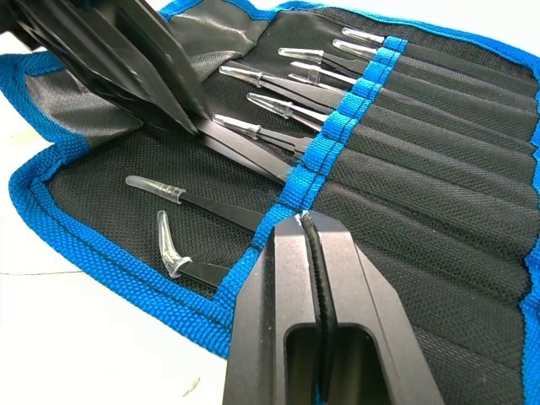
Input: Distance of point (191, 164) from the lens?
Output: 0.133 metres
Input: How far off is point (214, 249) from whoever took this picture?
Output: 0.111 metres
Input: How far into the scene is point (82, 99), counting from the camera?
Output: 0.142 metres
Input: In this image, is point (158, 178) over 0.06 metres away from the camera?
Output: yes
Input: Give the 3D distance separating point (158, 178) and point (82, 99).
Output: 0.054 metres
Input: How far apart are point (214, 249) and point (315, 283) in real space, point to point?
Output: 0.054 metres
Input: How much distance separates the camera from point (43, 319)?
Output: 0.099 metres
